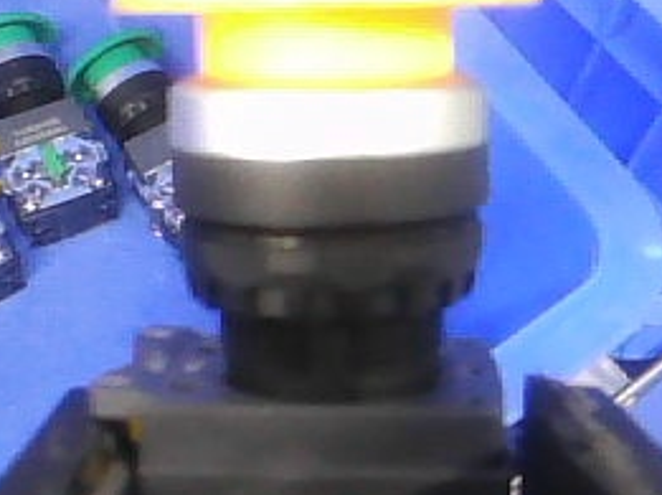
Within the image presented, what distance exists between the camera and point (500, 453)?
0.321 feet

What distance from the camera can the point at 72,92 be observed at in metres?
0.443

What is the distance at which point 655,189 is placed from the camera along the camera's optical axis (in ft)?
1.213

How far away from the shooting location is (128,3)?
0.100 m

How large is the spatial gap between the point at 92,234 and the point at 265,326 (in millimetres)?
353

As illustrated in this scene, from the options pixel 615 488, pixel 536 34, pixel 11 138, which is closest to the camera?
pixel 615 488

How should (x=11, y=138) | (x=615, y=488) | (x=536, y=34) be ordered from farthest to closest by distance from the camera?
(x=11, y=138) → (x=536, y=34) → (x=615, y=488)

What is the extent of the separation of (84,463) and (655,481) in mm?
42

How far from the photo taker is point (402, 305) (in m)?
0.098

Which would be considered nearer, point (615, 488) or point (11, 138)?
point (615, 488)

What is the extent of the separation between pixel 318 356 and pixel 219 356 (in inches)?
0.60

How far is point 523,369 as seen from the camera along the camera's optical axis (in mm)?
266

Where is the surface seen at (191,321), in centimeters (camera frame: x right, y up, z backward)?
(-4.9, -2.6, -43.4)

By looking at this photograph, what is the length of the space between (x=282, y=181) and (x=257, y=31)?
0.039 feet

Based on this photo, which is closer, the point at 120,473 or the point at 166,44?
the point at 120,473

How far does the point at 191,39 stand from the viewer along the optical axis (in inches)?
17.38

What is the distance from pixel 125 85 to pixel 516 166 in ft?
0.607

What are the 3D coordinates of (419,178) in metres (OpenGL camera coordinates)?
(0.007, 0.005, -0.096)

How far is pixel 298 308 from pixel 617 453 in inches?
1.03

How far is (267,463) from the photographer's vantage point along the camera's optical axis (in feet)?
0.324

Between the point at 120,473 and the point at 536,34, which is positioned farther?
the point at 536,34

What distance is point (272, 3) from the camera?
93mm

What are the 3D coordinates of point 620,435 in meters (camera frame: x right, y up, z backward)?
(0.022, -0.014, -0.097)
